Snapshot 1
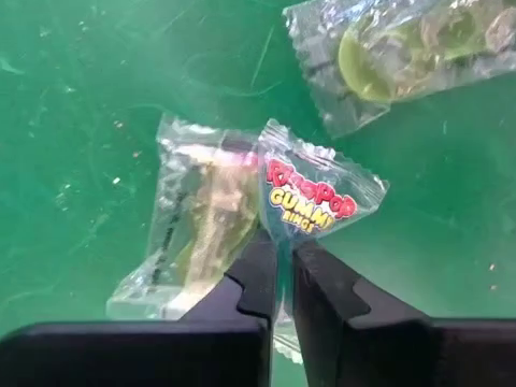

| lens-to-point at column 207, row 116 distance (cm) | 11.3 |
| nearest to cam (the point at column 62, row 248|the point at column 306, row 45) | point at column 306, row 45 |
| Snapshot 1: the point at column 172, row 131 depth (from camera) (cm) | 11.3 |
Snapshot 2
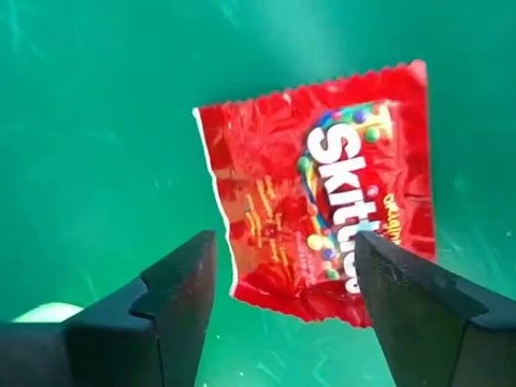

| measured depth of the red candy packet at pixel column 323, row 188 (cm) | 10.6 |
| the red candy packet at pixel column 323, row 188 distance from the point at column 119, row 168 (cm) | 8.5 |
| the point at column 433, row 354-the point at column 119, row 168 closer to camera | point at column 433, row 354 |
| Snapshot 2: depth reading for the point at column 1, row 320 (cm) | 22.0 |
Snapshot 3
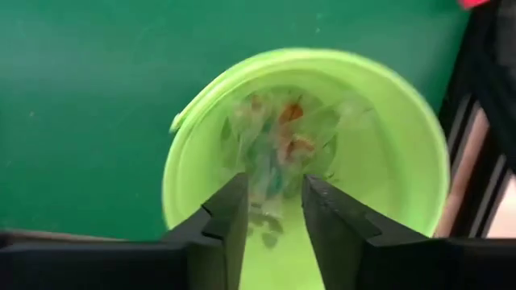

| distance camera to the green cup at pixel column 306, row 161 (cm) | 23.2 |
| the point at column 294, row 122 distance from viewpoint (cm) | 22.3 |
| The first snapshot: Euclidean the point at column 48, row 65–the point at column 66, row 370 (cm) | 11.2 |
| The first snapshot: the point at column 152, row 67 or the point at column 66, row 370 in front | point at column 66, row 370 |
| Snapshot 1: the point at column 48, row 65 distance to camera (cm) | 11.5 |
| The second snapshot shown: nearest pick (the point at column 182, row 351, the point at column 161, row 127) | point at column 182, row 351 |
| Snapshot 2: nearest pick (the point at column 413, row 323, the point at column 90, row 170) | point at column 413, row 323 |
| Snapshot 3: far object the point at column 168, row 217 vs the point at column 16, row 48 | point at column 16, row 48 |
